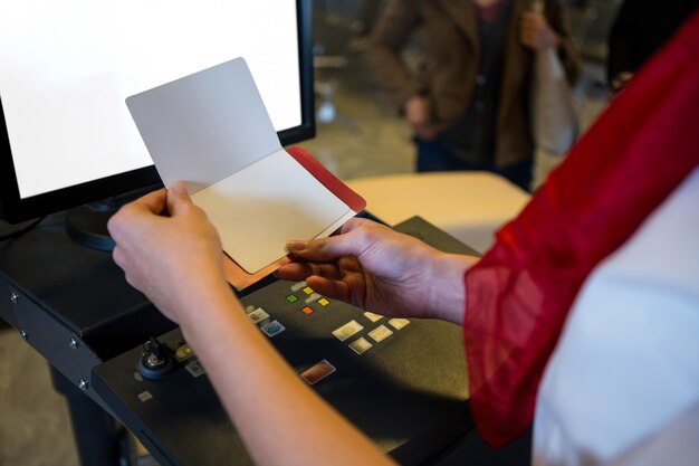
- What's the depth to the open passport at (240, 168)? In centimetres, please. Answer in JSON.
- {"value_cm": 77}
